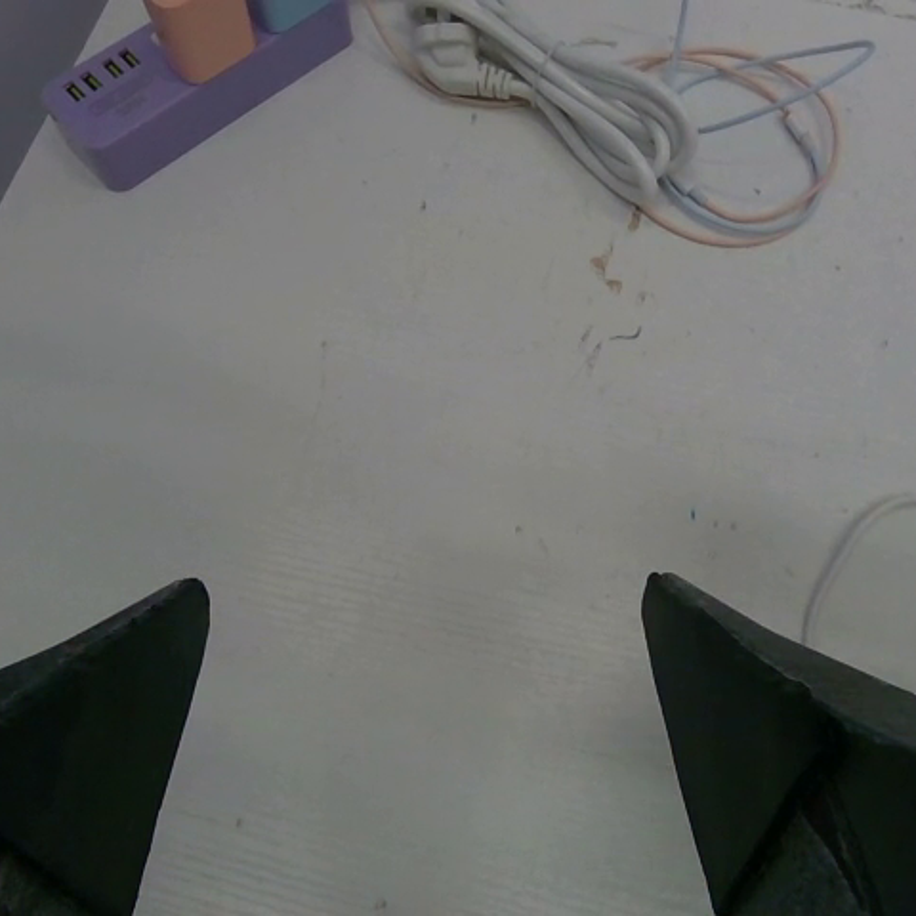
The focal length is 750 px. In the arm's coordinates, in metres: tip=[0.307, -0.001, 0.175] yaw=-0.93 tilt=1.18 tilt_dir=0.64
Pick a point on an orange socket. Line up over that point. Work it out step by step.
Orange socket: pixel (203, 33)
Going straight down, the gripper lands at: (433, 658)
Offset right in the image ≈ -0.110 m
Offset up in the image ≈ 0.272 m
Image right, in the arm's axes = (cos(yaw), sin(yaw)) = (cos(-0.93), sin(-0.93)) = (0.598, -0.802)
Image up, in the arm's axes = (-sin(yaw), cos(yaw)) = (0.802, 0.598)
Move = offset right × image right + offset up × image up = -0.110 × (0.598, -0.802) + 0.272 × (0.802, 0.598) = (0.152, 0.251) m
Target = tip + move = (0.307, -0.001) + (0.152, 0.251) = (0.459, 0.250) m
Distance to move = √(0.152² + 0.251²) = 0.293 m
Lined up already (within 0.02 m)? 0.293 ≥ 0.02, so no
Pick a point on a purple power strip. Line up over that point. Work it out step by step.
Purple power strip: pixel (123, 109)
Going straight down, the gripper lands at: (433, 658)
Offset right in the image ≈ -0.151 m
Offset up in the image ≈ 0.247 m
Image right, in the arm's axes = (cos(yaw), sin(yaw)) = (cos(-0.93), sin(-0.93)) = (0.598, -0.802)
Image up, in the arm's axes = (-sin(yaw), cos(yaw)) = (0.802, 0.598)
Move = offset right × image right + offset up × image up = -0.151 × (0.598, -0.802) + 0.247 × (0.802, 0.598) = (0.108, 0.269) m
Target = tip + move = (0.307, -0.001) + (0.108, 0.269) = (0.415, 0.268) m
Distance to move = √(0.108² + 0.269²) = 0.290 m
Lined up already (within 0.02 m)? 0.290 ≥ 0.02, so no
